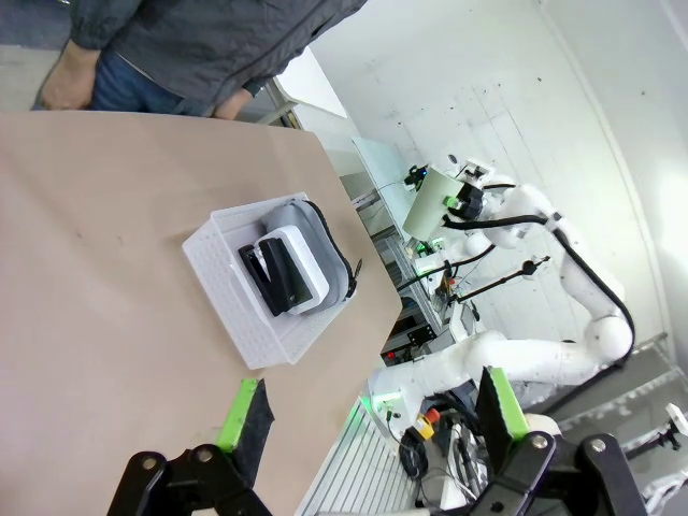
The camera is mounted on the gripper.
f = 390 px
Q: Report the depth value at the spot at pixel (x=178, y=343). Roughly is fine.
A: 42 centimetres
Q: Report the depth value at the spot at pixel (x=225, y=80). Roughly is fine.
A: 61 centimetres
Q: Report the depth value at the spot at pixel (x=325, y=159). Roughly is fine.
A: 112 centimetres
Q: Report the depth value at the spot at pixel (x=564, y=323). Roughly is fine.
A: 292 centimetres
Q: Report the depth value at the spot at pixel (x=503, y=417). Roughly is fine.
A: 11 centimetres
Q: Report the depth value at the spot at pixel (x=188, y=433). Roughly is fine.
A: 37 centimetres
